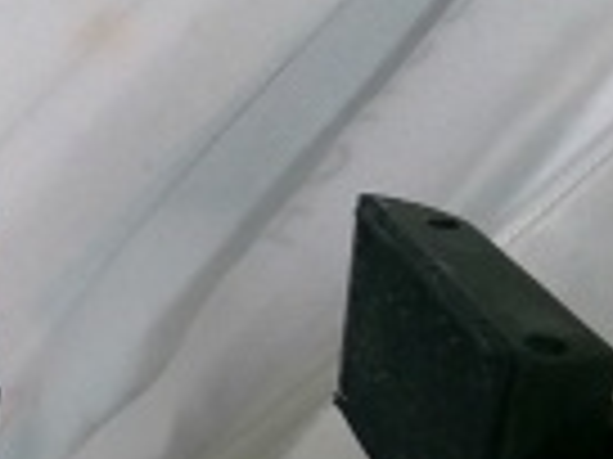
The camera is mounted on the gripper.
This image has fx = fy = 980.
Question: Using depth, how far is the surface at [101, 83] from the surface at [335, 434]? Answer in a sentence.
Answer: I'd say 3.7 inches.

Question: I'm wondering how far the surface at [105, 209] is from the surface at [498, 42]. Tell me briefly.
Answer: roughly 3.2 inches

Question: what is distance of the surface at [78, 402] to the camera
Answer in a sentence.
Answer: The depth is 6.5 inches.

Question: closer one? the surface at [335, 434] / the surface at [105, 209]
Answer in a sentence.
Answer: The surface at [335, 434] is closest.

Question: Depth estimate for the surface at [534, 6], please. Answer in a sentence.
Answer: That's 6.4 inches.

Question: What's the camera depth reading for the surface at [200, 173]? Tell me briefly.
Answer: 7.4 inches.

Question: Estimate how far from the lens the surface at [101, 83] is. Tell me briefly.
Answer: Depth: 8.0 inches.

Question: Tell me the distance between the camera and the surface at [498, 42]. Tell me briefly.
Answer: 6.2 inches.

